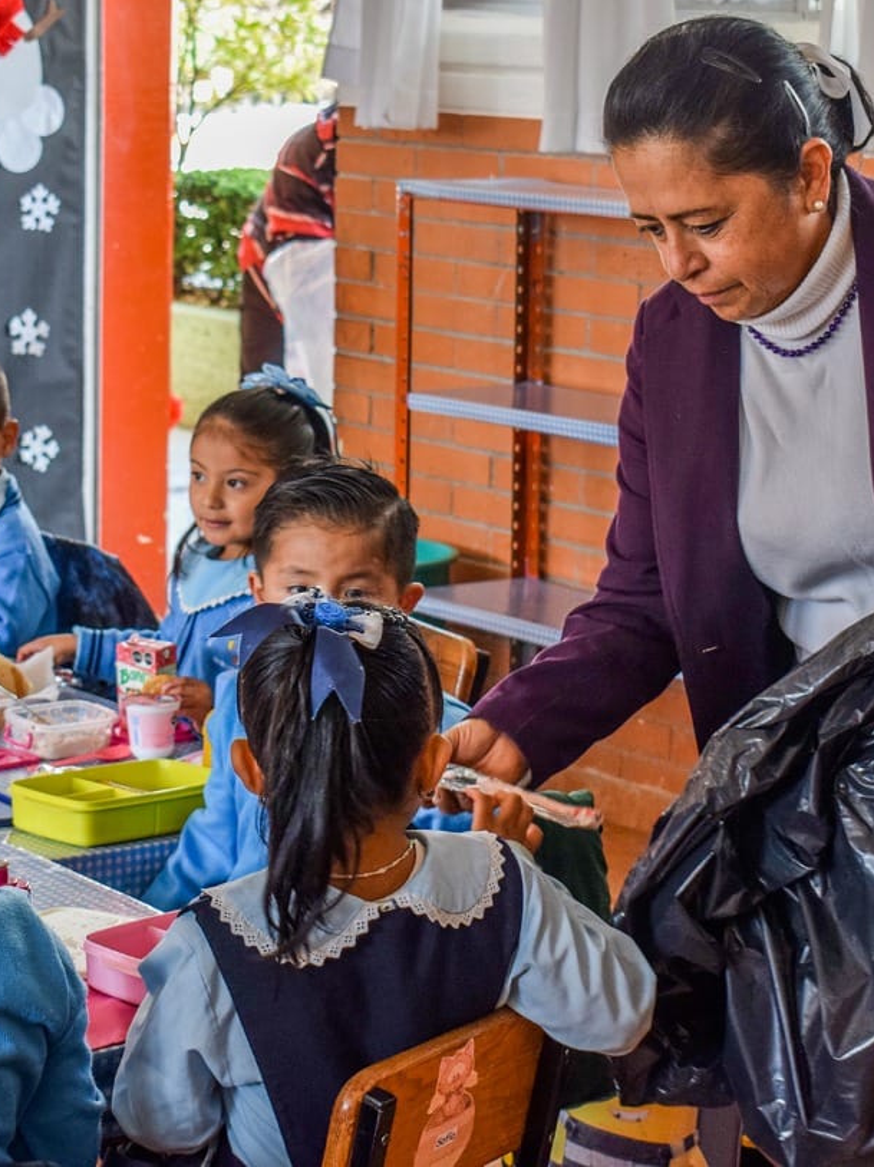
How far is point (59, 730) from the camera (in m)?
3.166
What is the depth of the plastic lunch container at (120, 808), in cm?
281.2
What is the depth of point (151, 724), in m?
3.111
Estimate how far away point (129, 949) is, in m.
2.201
